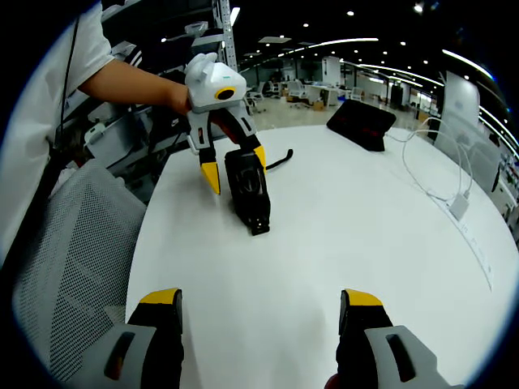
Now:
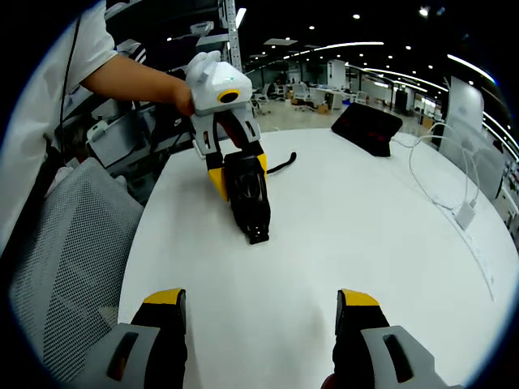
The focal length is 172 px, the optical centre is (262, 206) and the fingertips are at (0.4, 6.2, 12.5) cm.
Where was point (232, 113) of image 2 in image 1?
[227, 111]
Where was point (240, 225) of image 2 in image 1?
[241, 217]
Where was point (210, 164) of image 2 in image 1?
[203, 158]
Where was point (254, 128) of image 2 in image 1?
[249, 123]
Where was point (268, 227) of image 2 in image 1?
[268, 219]
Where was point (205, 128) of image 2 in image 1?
[200, 124]
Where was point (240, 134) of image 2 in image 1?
[237, 130]
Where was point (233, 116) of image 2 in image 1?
[229, 113]
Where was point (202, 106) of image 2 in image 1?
[200, 103]
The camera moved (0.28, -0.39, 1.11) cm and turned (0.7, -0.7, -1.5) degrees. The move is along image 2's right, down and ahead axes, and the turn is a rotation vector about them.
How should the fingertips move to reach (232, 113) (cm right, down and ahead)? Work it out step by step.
Same point in image 1: (227, 111)
Lens distortion: too large to triangulate
Depth ≈ 22.4 cm
Right of the camera ≈ -4.4 cm
Down from the camera ≈ -13.6 cm
Offset = (right, down, depth) - fingertips = (-4.4, -13.6, 22.4) - (0.4, 6.2, 12.5) = (-4.8, -19.8, 9.9) cm
If I closed now, would that point be between the fingertips? no
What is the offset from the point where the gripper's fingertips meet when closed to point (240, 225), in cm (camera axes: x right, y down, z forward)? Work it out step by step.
Same point in image 1: (241, 217)
Lens distortion: small
With the camera's turn undone = (241, 217) rotated by (-0.7, 0.7, 1.5) degrees = (243, 219)
Parallax in y = 219 - 225 = -6 px, too small to triangulate
Depth ≈ 21.9 cm
Right of the camera = (x - centre x) × depth / focal length = (240 - 262) × 21.9 / 172 = -2.8 cm
Down from the camera = (y - centre y) × depth / focal length = (225 - 206) × 21.9 / 172 = 2.4 cm
Offset = (right, down, depth) - fingertips = (-2.8, 2.4, 21.9) - (0.4, 6.2, 12.5) = (-3.2, -3.8, 9.4) cm
If I closed now, would that point be between the fingertips? no
